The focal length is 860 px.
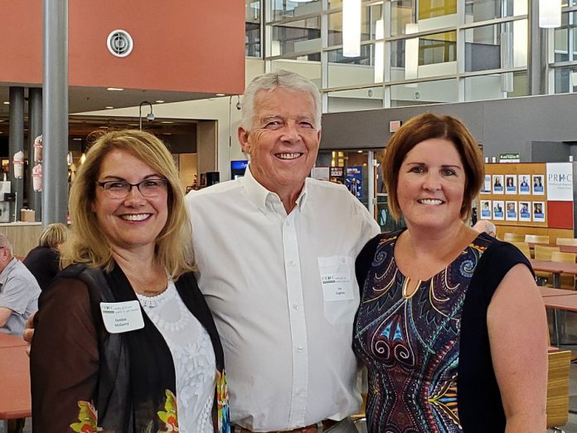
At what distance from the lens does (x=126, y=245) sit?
2.26m

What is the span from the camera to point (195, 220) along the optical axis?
2.69 m

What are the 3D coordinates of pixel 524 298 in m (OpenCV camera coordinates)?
(0.61, 0.21, 2.20)

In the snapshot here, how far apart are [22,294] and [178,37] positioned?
302 inches

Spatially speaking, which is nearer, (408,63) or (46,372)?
(46,372)

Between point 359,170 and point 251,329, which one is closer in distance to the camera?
point 251,329

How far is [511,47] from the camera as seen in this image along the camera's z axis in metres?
16.4

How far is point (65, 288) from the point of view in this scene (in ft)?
6.71

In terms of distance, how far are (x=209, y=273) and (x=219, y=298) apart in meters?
0.08

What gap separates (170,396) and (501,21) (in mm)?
15769

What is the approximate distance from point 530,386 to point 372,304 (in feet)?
1.78

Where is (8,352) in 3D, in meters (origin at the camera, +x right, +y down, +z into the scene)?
(-1.52, 0.74, 4.66)

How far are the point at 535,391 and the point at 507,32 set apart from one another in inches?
602

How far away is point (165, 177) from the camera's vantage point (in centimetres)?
227

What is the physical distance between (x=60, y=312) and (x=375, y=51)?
1797 centimetres

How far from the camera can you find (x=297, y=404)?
255 centimetres

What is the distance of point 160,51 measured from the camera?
12.4 m

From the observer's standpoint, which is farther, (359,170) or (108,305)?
(359,170)

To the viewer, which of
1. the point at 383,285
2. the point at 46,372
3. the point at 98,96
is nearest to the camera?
the point at 46,372

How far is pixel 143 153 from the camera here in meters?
2.22

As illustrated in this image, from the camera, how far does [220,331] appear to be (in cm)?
258

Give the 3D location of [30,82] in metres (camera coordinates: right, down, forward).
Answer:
(-3.47, -1.80, 11.51)

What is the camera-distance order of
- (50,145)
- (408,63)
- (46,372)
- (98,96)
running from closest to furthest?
(46,372), (50,145), (98,96), (408,63)
